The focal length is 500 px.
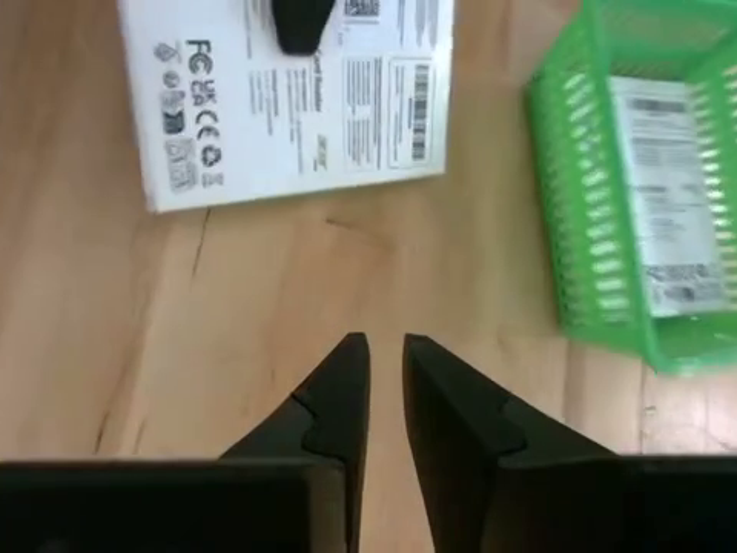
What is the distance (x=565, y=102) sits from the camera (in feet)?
0.719

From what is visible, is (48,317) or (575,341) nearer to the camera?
(48,317)

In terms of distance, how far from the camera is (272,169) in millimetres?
173

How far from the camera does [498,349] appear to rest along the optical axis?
0.699 feet

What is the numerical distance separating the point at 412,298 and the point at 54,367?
130 mm

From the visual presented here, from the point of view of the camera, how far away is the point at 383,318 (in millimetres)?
198

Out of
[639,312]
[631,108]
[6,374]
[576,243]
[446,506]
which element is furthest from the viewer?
[631,108]

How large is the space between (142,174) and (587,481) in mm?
173

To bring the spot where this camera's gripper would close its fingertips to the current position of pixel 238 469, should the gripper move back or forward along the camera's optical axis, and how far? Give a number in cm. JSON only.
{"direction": "back", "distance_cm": 7.4}

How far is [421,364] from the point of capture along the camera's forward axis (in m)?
0.089

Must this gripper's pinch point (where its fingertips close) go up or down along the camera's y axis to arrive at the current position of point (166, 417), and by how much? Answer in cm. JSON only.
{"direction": "down", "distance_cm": 3.0}

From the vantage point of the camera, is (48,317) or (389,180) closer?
(48,317)

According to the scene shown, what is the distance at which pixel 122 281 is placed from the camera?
0.167 meters

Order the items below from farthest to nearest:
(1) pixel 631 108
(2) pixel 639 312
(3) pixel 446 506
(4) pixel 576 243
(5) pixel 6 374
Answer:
1. (1) pixel 631 108
2. (4) pixel 576 243
3. (2) pixel 639 312
4. (5) pixel 6 374
5. (3) pixel 446 506

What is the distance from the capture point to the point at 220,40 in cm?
15.6

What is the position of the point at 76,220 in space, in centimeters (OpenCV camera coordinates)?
(-10.0, -1.9, 16.5)

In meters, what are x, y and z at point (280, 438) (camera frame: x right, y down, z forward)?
(-0.011, 0.020, 0.062)

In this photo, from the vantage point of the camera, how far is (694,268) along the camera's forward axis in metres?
0.233

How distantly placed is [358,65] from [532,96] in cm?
10.1

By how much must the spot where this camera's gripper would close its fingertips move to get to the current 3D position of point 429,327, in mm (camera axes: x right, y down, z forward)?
(18, 3, 94)

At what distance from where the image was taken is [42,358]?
15.6cm

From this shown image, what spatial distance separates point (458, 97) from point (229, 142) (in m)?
0.109

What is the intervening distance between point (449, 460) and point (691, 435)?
8.75 inches

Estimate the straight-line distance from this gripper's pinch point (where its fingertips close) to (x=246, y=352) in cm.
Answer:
8.5

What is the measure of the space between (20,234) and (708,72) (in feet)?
1.016

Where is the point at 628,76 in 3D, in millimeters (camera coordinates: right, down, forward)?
(129, -99, 250)

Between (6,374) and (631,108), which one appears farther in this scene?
(631,108)
